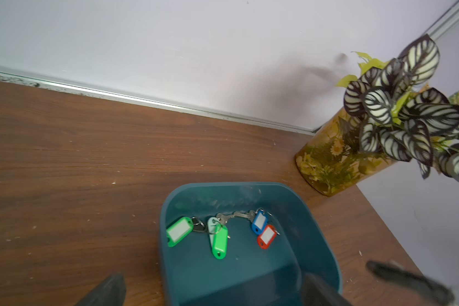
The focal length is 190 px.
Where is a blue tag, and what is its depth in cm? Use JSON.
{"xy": [261, 220], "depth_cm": 32.5}
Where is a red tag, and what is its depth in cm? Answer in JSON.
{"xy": [266, 237], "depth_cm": 31.3}
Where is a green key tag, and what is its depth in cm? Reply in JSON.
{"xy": [220, 236], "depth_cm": 27.4}
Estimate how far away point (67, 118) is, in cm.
28.8
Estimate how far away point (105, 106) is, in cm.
33.4
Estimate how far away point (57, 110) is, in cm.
28.9
